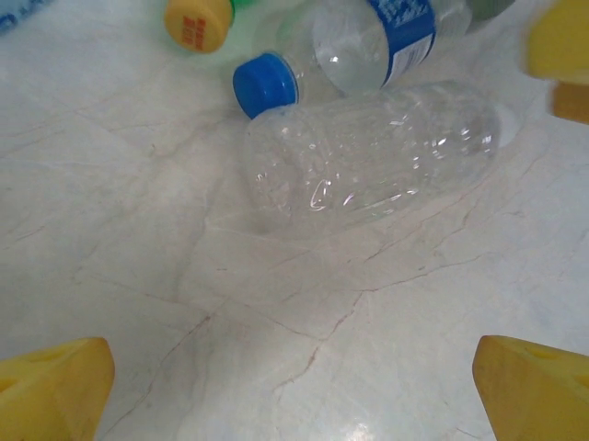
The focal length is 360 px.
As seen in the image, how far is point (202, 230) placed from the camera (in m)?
0.174

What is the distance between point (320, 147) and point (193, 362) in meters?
0.107

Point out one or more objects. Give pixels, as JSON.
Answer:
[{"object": "crushed clear bottle", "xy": [368, 158]}]

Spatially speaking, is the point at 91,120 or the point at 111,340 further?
the point at 91,120

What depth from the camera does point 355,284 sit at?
0.193 m

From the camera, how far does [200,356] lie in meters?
0.157

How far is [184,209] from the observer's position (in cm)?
17.4

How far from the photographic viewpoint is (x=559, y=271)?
249 mm

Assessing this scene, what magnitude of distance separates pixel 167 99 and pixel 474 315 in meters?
0.213

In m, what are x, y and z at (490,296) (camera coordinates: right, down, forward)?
(0.125, 0.046, 0.222)

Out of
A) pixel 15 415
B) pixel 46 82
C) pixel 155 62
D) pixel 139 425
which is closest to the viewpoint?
pixel 15 415

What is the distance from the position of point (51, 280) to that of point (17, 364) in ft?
0.273

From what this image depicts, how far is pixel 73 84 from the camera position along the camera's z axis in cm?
17.5

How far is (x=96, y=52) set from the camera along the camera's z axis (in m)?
0.184

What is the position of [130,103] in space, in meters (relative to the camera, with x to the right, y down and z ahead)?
(-0.080, -0.060, 0.181)

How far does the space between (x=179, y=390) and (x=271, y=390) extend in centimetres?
4.0

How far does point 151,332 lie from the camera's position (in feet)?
0.504

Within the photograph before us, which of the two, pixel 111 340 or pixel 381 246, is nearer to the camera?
pixel 111 340
